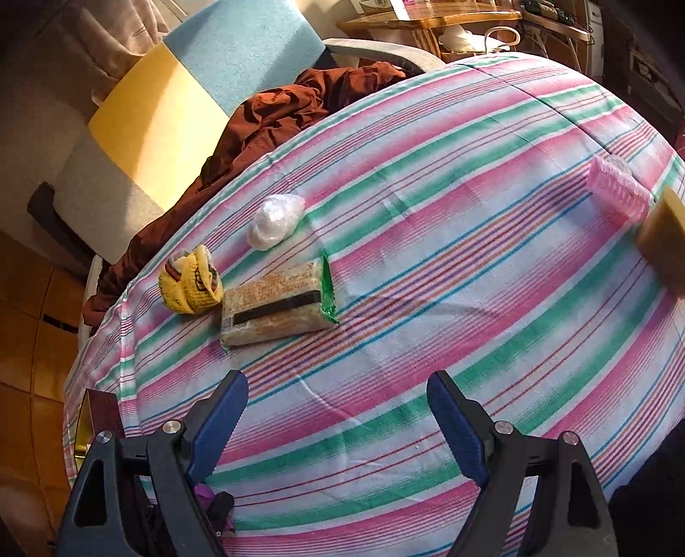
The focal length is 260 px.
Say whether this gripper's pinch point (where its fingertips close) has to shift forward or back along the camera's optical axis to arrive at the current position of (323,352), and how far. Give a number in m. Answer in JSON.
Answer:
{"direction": "forward", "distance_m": 0.051}

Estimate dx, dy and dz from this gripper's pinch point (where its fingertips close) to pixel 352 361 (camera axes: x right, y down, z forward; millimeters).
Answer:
(9, 5, 41)

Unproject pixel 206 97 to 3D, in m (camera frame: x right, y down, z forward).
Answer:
(-0.383, -0.592, 0.528)

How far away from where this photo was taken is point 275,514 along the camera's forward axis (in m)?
0.143

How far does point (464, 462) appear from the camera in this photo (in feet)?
0.220

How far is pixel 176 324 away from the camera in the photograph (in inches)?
10.18

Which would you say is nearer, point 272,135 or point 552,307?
point 552,307

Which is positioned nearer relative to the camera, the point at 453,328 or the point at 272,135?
the point at 453,328

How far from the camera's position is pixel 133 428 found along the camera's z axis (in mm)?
243

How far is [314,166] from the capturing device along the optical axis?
0.258 m

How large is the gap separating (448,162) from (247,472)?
309mm

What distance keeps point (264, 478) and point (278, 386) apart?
75 millimetres

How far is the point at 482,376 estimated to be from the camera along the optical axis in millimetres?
133

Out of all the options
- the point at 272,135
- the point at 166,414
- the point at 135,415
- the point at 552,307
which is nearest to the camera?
the point at 552,307

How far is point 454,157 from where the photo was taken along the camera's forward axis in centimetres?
19.4

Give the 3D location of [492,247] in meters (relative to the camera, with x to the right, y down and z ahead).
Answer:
(0.108, -0.036, 0.157)

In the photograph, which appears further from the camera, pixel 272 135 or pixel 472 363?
pixel 272 135

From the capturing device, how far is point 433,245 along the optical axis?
176mm

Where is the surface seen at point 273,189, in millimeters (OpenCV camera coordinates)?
(-71, -123, 271)

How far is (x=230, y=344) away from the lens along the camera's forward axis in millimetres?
202

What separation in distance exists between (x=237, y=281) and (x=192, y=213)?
19.5 cm

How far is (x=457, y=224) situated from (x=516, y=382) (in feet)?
0.385

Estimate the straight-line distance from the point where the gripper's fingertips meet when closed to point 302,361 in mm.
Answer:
62

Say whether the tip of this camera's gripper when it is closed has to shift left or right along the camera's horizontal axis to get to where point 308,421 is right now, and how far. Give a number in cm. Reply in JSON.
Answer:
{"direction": "left", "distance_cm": 2.1}

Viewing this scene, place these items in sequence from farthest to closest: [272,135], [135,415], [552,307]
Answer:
[272,135]
[135,415]
[552,307]

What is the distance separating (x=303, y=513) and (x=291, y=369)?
11.0 cm
